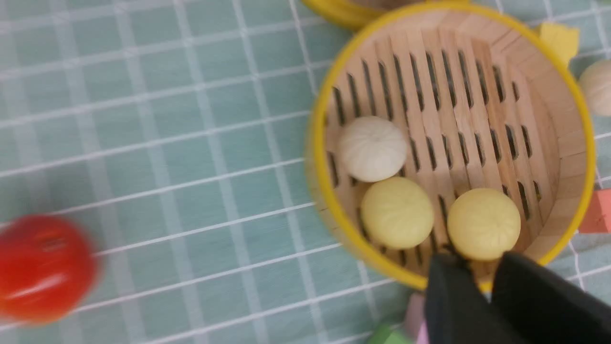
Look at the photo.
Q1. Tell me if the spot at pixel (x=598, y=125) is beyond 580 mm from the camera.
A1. No.

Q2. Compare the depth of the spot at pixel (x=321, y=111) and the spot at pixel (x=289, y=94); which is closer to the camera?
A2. Looks like the spot at pixel (x=321, y=111).

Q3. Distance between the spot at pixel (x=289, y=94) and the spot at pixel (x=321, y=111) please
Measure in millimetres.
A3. I get 77 mm.

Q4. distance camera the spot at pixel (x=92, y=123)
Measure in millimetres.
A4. 357 mm or so.

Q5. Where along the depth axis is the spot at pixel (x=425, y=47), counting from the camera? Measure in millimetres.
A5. It's about 359 mm away.

